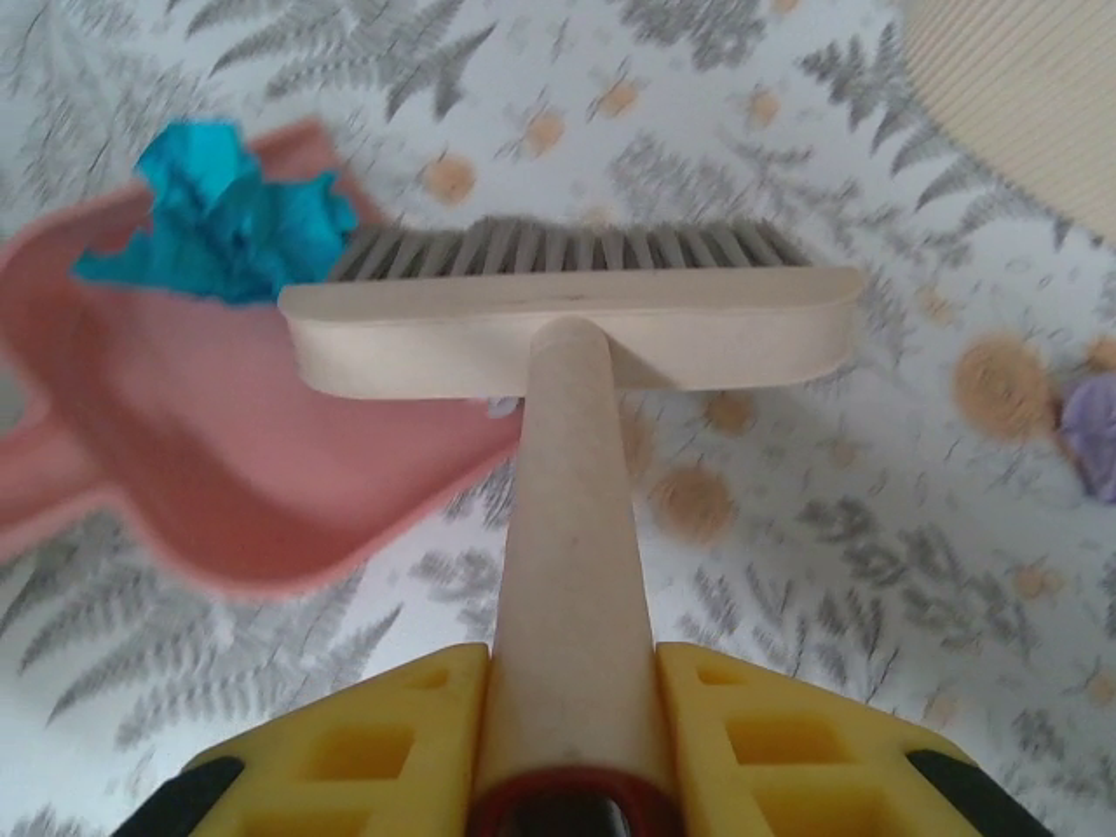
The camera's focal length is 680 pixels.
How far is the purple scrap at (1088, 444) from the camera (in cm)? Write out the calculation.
Real size: about 4.7 cm
Opposite edges: (1088, 377), (1088, 492)
Size in pixels = 492 - 377 = 115 px
Depth = focal length * real size / size in pixels = 680 * 4.7 / 115 = 27.8 cm
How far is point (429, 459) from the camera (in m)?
0.24
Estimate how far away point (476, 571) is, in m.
0.24
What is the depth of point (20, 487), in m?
0.17
